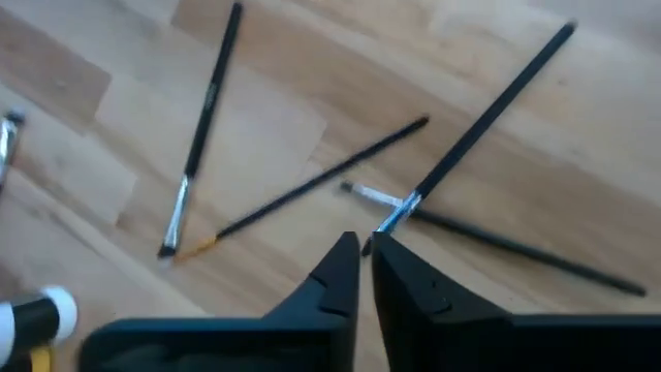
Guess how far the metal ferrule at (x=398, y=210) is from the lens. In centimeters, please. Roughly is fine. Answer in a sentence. The metal ferrule at (x=398, y=210) sits 17 cm from the camera.
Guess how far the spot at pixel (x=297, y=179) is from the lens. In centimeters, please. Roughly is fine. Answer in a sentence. The spot at pixel (x=297, y=179) sits 18 cm from the camera.
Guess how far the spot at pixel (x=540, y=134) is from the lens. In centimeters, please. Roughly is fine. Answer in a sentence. The spot at pixel (x=540, y=134) sits 15 cm from the camera.
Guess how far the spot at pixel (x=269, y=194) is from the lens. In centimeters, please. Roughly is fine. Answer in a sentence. The spot at pixel (x=269, y=194) sits 18 cm from the camera.
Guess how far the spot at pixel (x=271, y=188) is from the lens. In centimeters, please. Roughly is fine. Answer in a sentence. The spot at pixel (x=271, y=188) sits 18 cm from the camera.
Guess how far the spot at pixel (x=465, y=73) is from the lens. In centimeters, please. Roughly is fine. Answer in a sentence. The spot at pixel (x=465, y=73) sits 16 cm from the camera.
